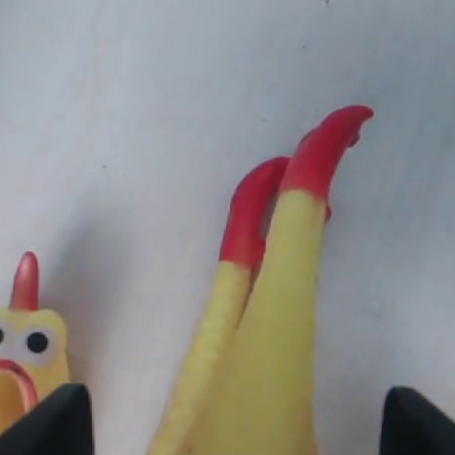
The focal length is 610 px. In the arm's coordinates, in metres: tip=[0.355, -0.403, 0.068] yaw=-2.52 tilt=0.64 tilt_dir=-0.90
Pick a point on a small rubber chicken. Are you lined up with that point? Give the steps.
Small rubber chicken: pixel (11, 362)
Spot straight below the gripper: (246, 434)
Offset right in the picture: about -0.057 m
Offset up in the picture: about 0.016 m
Picture right, in the arm's axes = (cos(yaw), sin(yaw)) = (cos(-2.52), sin(-2.52)) = (-0.813, -0.582)
Picture up, in the arm's axes = (-sin(yaw), cos(yaw)) = (0.582, -0.813)
Move = offset right * picture right + offset up * picture up = -0.057 * (-0.813, -0.582) + 0.016 * (0.582, -0.813) = (0.056, 0.020) m
New position = tip + move = (0.355, -0.403) + (0.056, 0.020) = (0.411, -0.383) m
Length of the move = sqrt(0.056^2 + 0.020^2) = 0.059 m
Lined up (within 0.02 m)? 0.059 >= 0.02, so no
